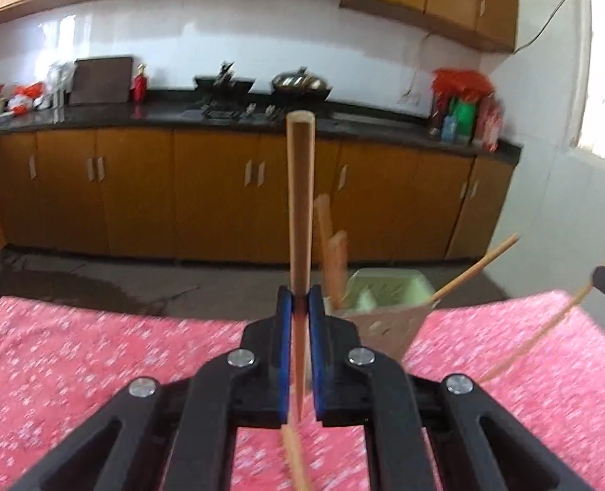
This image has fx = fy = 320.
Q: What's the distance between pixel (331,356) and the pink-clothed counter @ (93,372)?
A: 38.7 centimetres
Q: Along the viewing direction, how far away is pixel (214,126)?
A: Its depth is about 124.5 centimetres.
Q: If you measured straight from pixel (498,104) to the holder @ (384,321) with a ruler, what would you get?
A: It's about 211.2 centimetres.
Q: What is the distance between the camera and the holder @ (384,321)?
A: The holder @ (384,321) sits about 33.0 centimetres away.
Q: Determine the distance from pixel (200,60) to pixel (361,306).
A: Estimated: 175.5 centimetres.
